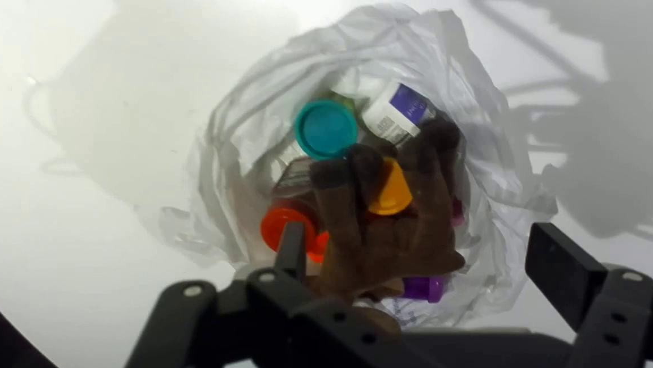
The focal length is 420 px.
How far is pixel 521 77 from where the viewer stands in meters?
0.338

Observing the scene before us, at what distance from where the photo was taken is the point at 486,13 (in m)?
0.321

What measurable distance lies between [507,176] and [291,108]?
17.4 centimetres

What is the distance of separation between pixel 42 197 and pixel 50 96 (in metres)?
0.130

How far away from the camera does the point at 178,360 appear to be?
8.6cm

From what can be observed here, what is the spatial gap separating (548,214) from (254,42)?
28.3 centimetres

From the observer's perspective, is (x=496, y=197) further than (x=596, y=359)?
Yes

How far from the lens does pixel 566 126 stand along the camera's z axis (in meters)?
0.351

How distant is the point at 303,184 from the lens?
1.062ft

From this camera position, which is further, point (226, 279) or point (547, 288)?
point (226, 279)

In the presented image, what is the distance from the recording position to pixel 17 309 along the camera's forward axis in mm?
584

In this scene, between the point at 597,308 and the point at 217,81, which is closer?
the point at 597,308

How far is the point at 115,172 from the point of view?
453 mm

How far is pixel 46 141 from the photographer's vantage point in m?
0.450

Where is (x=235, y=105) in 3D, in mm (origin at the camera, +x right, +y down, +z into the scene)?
(-69, -59, 315)

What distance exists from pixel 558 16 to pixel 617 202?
18.2 centimetres

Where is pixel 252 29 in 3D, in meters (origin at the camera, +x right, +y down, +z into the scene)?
(-0.063, -0.133, 0.358)

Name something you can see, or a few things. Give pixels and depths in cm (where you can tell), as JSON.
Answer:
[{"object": "white bottle", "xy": [392, 111], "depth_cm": 31.8}, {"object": "red-capped jar", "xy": [278, 224]}, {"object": "plastic bag", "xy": [406, 47], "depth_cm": 28.7}, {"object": "teal-capped jar", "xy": [325, 128], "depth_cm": 32.7}]
